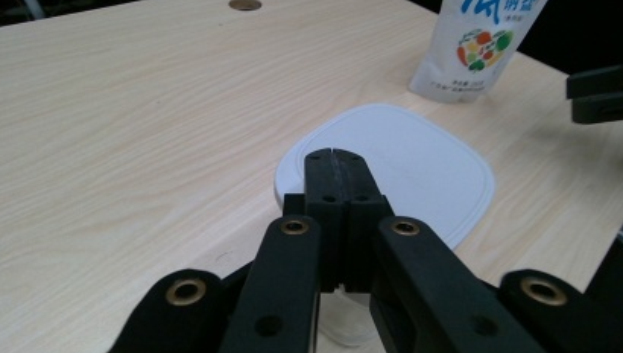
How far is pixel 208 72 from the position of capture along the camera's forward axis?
0.37 metres

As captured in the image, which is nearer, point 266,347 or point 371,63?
point 266,347

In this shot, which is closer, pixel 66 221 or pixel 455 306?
pixel 455 306

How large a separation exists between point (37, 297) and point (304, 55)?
0.35 metres

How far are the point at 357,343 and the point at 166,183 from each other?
0.604ft

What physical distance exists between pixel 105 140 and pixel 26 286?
13.1 cm

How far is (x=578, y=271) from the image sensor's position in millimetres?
246

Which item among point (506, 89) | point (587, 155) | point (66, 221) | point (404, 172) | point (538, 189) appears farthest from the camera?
point (506, 89)

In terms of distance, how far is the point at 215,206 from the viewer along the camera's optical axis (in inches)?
9.94

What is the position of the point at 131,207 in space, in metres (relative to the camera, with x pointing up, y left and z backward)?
(-0.023, 0.135, -0.245)

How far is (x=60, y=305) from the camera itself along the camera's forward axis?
7.71 inches

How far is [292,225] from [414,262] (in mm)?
28

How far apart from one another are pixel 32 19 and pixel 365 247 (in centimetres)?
178.5

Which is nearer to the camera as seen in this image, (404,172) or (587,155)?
(404,172)

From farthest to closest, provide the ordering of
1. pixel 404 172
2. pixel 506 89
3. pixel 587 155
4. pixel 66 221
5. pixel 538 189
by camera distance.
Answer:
pixel 506 89 > pixel 587 155 > pixel 538 189 > pixel 66 221 > pixel 404 172

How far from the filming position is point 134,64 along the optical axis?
14.36 inches

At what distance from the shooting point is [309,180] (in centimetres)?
9.3

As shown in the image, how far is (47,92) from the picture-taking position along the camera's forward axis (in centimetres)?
32.2

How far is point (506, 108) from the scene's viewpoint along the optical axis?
0.38m

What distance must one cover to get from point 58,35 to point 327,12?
0.35m

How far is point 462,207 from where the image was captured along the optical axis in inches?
4.06

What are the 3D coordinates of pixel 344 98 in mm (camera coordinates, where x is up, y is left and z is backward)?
(85, -36, -361)

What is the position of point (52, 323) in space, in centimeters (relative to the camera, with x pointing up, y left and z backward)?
(-8.5, 15.1, -18.9)
